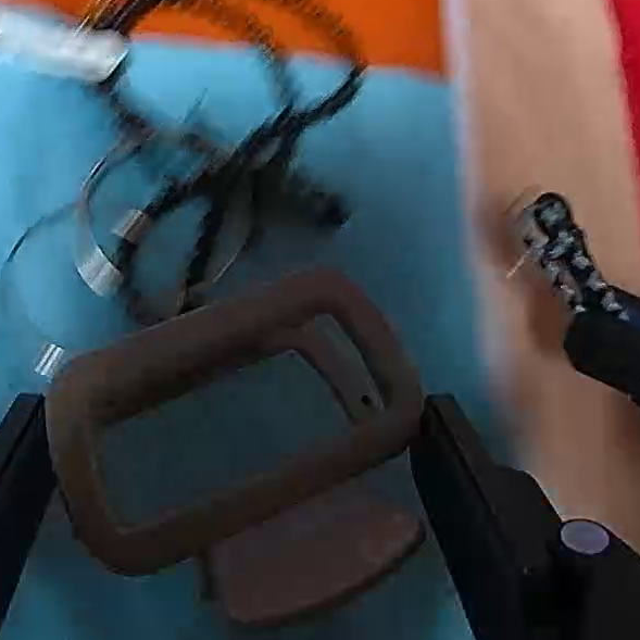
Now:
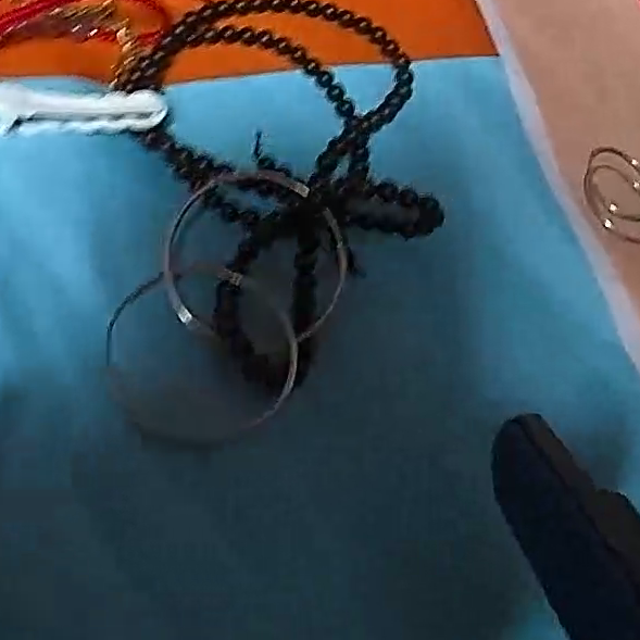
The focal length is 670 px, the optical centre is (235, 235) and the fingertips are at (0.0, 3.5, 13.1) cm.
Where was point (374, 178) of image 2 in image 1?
[295, 164]
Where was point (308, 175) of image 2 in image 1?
[237, 144]
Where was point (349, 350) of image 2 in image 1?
[230, 313]
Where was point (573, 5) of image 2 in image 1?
[545, 52]
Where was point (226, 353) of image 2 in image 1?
[117, 288]
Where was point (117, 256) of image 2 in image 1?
[40, 182]
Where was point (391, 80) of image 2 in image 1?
[341, 79]
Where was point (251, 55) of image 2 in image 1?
[217, 26]
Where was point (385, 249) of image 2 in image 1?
[287, 231]
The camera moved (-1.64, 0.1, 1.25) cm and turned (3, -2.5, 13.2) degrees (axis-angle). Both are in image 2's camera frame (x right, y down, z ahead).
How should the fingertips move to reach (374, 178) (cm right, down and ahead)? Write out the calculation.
Match in image 1: (295, 164)
Lens distortion: small
Corrected for the turn = (295, 164) rotated by (-3, 2.5, -13.2) degrees = (310, 184)
Parallax in x = 310 - 374 = -64 px
Pixels from centre = 310 - 235 = 75 px
Depth = (focal length * move right - pixels from centre * move ahead) / parallax = (670 * (-1.64) - 75 * 1.25) / (-64) = (-1098.8 - 93.75) / (-64) = -1192.55 / (-64) = 18.6 cm
Right of the camera = (x - centre x) * depth / focal length = (374 - 235) * 18.6 / 670 = 3.9 cm
Down from the camera = (y - centre y) * depth / focal length = (178 - 235) * 18.6 / 670 = -1.6 cm
Offset = (right, down, depth) - fingertips = (3.9, -1.6, 18.6) - (0.0, 3.5, 13.1) = (3.9, -5.1, 5.5) cm
Between the fingers? no
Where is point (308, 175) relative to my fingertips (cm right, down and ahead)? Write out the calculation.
Match in image 1: (237, 144)
Lens distortion: small
Corrected for the turn = (237, 144) rotated by (-3, 2.5, -13.2) degrees = (249, 178)
Parallax in x = 249 - 308 = -59 px
Pixels from centre = 249 - 235 = 14 px
Depth = (focal length * move right - pixels from centre * move ahead) / parallax = (670 * (-1.64) - 14 * 1.25) / (-59) = (-1098.8 - 17.5) / (-59) = -1116.3 / (-59) = 18.9 cm
Right of the camera = (x - centre x) * depth / focal length = (308 - 235) * 18.9 / 670 = 2.1 cm
Down from the camera = (y - centre y) * depth / focal length = (175 - 235) * 18.9 / 670 = -1.7 cm
Offset = (right, down, depth) - fingertips = (2.1, -1.7, 18.9) - (0.0, 3.5, 13.1) = (2.1, -5.2, 5.8) cm
Between the fingers? no
